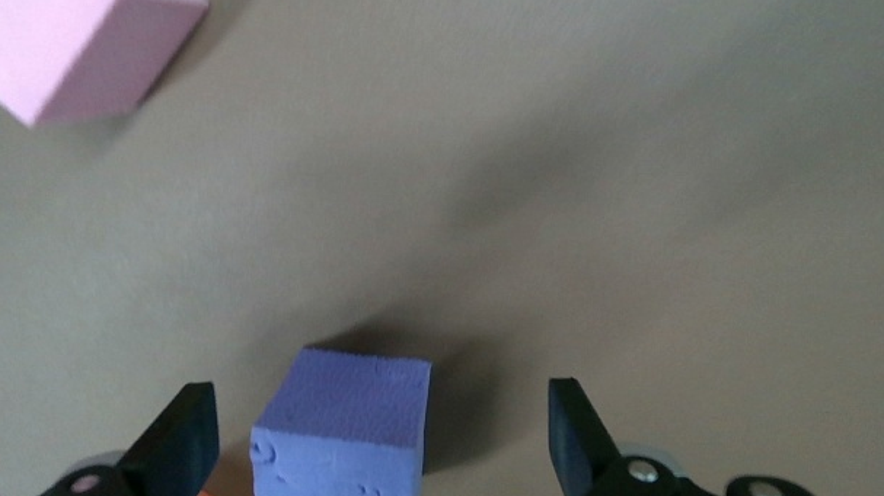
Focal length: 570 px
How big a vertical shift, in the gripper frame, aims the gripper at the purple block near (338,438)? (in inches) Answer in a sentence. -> In the wrist camera image, the vertical offset of the purple block near (338,438) from the gripper's pointing line is 1.1 inches down.
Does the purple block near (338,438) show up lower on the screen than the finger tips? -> Yes.
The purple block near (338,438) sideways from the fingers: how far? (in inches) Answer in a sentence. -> Taken left-right from the claw, the purple block near (338,438) is located 0.7 inches left.
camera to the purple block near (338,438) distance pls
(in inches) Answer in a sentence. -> The distance from the camera to the purple block near (338,438) comes out to 7.4 inches.
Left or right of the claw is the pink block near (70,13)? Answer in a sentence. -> The pink block near (70,13) lies to the gripper's left.
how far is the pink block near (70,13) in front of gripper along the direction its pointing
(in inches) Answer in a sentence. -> Measured along the approach axis, the fingertips are short of the pink block near (70,13) by 0.8 inches.
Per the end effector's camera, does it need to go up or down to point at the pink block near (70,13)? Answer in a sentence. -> In the wrist camera frame, the gripper points at the pink block near (70,13) by going up.
